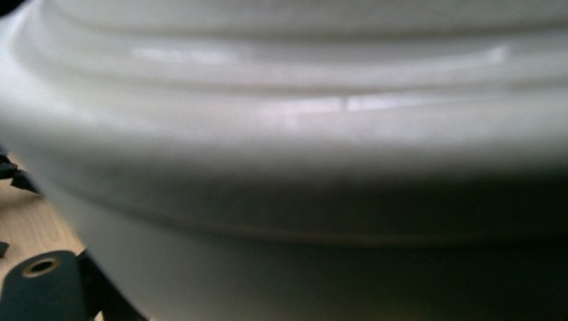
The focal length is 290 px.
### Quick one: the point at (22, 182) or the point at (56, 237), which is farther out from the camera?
the point at (22, 182)

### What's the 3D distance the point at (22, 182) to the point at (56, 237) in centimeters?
11.1 cm

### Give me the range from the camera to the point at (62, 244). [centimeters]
30.5 cm

